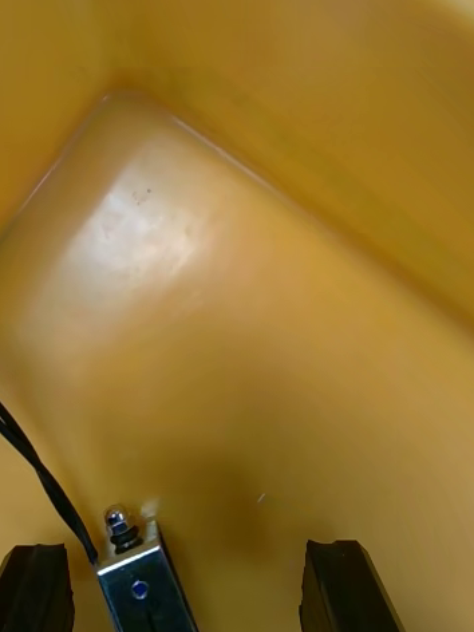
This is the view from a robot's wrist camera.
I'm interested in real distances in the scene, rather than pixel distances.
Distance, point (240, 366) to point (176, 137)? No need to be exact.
2 inches
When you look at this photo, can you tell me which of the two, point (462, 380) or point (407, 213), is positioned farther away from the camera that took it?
Point (462, 380)
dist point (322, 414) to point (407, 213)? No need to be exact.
2 inches
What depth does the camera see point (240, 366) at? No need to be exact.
5 inches
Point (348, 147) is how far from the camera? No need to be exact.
4 inches
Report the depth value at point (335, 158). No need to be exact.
4 inches
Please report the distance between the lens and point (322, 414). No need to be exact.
5 inches
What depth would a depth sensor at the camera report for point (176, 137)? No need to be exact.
5 inches
